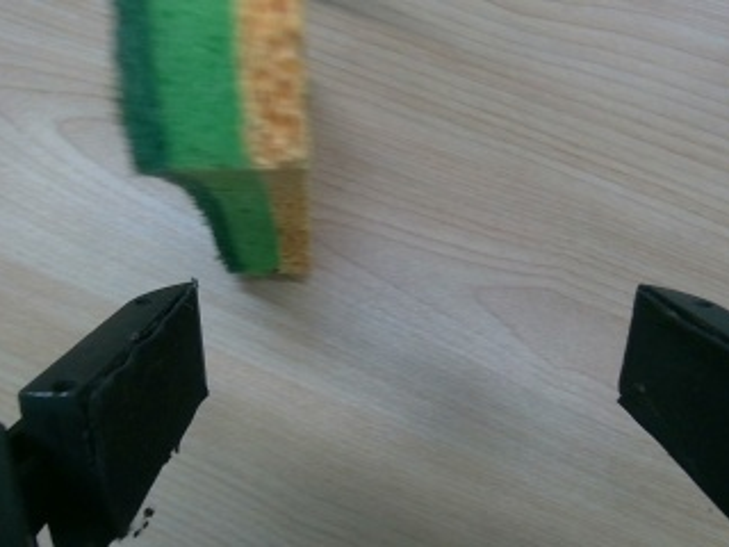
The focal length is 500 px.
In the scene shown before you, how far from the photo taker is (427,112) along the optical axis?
17.2 centimetres

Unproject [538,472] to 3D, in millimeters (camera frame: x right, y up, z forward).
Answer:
(50, -58, 142)

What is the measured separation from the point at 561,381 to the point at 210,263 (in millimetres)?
114

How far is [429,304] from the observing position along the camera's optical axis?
154 millimetres

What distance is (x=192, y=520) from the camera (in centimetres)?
13.6

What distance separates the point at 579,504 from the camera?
14.0 centimetres

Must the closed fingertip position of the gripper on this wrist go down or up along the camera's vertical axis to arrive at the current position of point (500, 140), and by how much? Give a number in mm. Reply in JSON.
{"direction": "up", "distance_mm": 52}

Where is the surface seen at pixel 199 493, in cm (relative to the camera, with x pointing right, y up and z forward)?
(-4.6, -6.1, 13.8)

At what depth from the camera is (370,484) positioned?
140mm

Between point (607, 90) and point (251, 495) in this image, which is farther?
point (607, 90)

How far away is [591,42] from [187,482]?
0.20 meters

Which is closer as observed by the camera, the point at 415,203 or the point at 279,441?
the point at 279,441

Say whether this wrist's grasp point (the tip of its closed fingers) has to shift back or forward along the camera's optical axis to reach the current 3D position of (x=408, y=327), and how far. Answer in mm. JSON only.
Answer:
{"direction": "forward", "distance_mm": 40}

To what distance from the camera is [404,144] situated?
16.8 cm

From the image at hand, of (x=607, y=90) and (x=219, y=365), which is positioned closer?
(x=219, y=365)

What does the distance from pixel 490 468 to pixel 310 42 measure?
154 millimetres

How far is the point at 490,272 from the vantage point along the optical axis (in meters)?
0.16

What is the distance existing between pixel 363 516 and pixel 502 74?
153 millimetres

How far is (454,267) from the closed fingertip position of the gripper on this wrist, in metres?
0.05

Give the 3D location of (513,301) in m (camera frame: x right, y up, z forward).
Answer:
(0.047, -0.009, 0.155)

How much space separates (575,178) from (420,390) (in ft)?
0.29

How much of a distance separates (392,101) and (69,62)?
11.4cm

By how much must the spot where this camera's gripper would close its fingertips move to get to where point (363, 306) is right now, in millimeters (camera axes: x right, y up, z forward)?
(-10, -4, 41)

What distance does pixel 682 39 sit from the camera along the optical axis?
0.603 ft

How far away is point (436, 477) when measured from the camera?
0.14m
